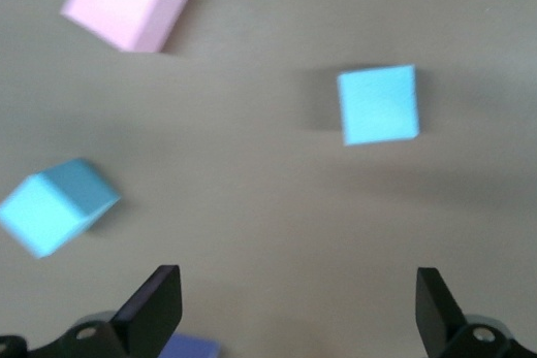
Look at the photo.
For someone standing across from the camera and looking straight back at it, is the pink block at x=117, y=0 to the left or right of the light blue block at x=378, y=97?

right

Suppose the robot wants the light blue block at x=378, y=97 to leave its view as fast as possible. Should it rotate the camera left or right?

left

To slide the pink block at x=117, y=0 toward the centre of the photo, which side of it should you push on, right or left?

left

